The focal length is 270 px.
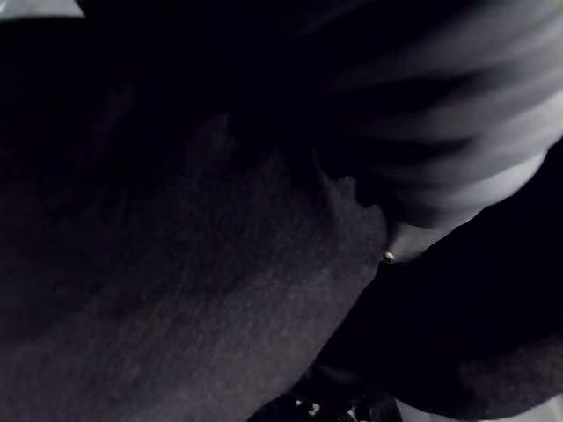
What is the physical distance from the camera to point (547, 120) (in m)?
0.089

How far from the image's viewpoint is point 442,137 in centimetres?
8.6

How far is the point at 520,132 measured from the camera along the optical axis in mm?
88

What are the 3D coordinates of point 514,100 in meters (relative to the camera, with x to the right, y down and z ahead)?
(0.066, -0.035, 0.077)

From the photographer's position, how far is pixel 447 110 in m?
0.074

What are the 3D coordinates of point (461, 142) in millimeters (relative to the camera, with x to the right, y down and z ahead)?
(61, -27, 93)

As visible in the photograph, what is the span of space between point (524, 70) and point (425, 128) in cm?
2.6

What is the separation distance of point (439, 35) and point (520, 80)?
0.123ft

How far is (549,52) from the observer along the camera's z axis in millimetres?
62

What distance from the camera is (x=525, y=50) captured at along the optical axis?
0.060 meters

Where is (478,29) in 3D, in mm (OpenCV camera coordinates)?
(32, -32, 44)

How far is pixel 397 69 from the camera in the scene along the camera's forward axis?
63 millimetres

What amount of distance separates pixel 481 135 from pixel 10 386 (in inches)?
7.07

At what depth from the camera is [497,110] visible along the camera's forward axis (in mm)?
76

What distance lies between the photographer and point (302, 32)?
58 mm

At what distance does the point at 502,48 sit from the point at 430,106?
2.3cm

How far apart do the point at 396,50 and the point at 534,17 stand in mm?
24
